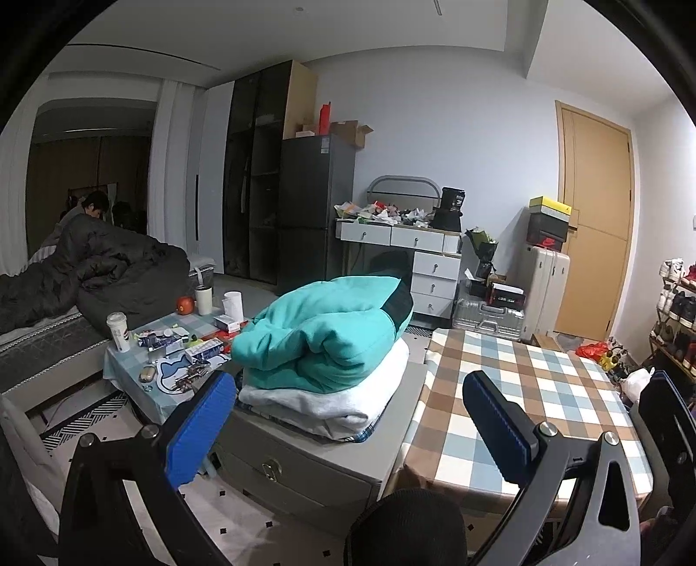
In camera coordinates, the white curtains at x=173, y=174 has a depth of 2.11 m.
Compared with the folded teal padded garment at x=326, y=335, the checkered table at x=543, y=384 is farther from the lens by 0.22 m.
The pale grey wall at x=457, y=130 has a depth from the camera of 1.63 m.
